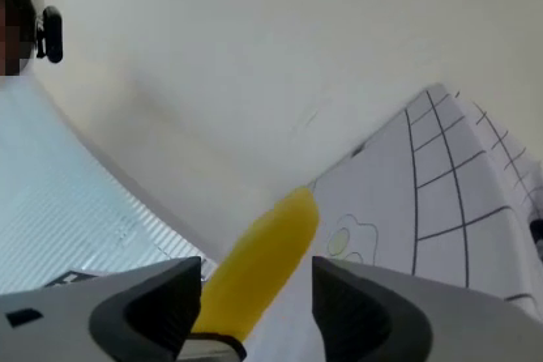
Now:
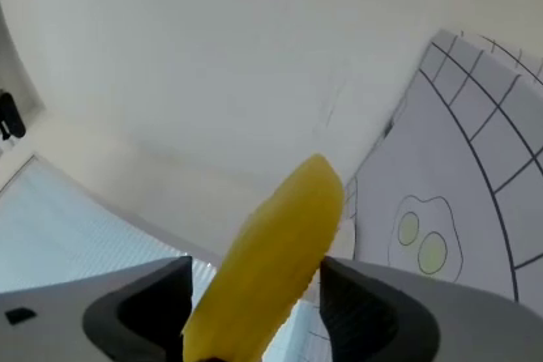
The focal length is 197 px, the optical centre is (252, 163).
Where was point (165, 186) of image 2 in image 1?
[142, 135]
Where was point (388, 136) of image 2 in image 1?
[355, 157]
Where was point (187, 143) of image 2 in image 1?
[175, 101]
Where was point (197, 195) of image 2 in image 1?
[170, 153]
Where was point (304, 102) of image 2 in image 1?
[292, 101]
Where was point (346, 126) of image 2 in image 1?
[323, 135]
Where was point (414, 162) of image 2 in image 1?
[365, 188]
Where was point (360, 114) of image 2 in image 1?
[339, 129]
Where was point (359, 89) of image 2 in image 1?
[345, 107]
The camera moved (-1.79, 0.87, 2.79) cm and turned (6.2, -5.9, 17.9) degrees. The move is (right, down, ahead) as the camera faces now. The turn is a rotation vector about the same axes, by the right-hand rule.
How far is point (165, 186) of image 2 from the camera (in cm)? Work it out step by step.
In image 1: (142, 135)
Lens distortion: too large to triangulate
Estimated depth ≈ 73.3 cm
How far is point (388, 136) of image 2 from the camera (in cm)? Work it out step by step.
In image 1: (355, 157)
Lens distortion: too large to triangulate
Estimated depth ≈ 35.2 cm
